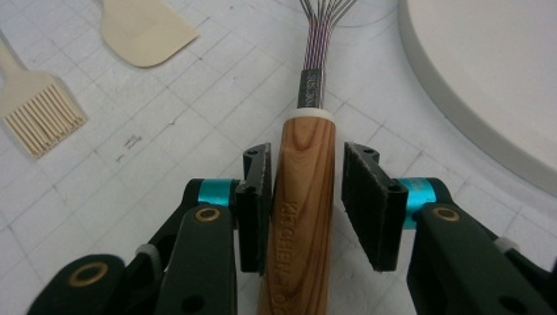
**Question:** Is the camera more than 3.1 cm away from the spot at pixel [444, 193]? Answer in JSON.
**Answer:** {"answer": true}

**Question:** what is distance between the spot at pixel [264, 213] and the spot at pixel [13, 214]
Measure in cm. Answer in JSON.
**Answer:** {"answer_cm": 13.2}

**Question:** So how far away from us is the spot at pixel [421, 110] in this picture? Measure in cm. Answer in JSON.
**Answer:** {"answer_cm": 12.5}

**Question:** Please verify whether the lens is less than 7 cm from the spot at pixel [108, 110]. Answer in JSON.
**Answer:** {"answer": false}

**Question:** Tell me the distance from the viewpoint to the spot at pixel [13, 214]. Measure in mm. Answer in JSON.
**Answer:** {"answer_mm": 130}

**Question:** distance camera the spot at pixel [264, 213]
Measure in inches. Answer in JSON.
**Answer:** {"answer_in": 2.9}

